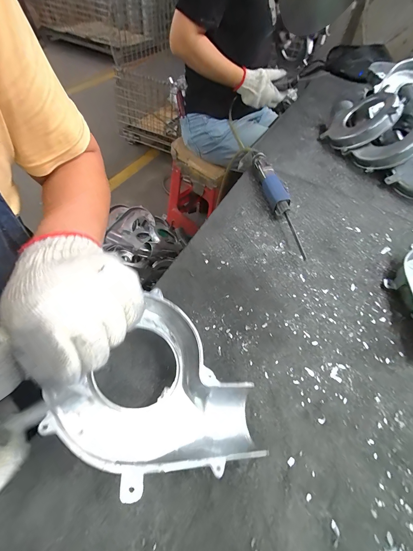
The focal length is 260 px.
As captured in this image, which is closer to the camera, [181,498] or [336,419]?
[181,498]

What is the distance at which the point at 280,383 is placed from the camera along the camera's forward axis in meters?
0.294

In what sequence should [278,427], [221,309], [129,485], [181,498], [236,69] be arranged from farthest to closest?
1. [236,69]
2. [221,309]
3. [278,427]
4. [181,498]
5. [129,485]

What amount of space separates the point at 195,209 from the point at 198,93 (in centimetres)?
68.3

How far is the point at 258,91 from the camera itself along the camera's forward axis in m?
0.754

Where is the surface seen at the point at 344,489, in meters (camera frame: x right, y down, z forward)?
(0.130, 0.201, 0.242)

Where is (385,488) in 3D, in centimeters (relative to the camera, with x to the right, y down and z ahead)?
(17.0, 20.3, 24.5)

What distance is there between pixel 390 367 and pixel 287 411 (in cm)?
14.7

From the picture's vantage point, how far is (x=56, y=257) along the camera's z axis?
21.9 cm

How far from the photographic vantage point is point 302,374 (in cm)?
30.1

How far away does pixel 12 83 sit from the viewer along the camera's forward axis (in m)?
0.235

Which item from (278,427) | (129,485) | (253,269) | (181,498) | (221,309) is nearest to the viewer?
(129,485)

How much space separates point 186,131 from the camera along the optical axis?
916mm

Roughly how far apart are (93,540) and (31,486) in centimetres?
7.0

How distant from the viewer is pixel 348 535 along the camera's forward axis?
0.732 feet

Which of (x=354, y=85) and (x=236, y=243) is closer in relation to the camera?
(x=236, y=243)

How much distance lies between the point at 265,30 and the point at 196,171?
451mm

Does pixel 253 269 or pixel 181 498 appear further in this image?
pixel 253 269

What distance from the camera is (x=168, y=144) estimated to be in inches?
68.60

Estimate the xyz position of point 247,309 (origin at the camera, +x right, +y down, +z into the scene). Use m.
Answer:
(0.055, 0.045, 0.347)

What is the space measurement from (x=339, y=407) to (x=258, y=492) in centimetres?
12.3

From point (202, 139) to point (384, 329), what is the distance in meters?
0.815

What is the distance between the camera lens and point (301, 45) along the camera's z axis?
87.3cm
